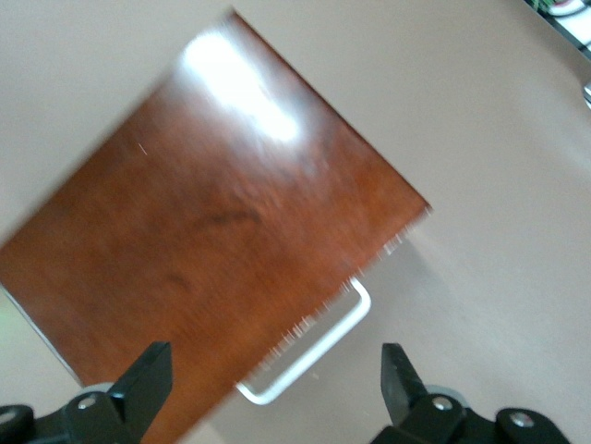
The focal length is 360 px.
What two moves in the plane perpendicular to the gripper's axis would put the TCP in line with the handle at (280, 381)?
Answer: left by 1.6 centimetres, then down by 19.2 centimetres
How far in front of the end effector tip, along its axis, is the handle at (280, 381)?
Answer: 33.4 centimetres
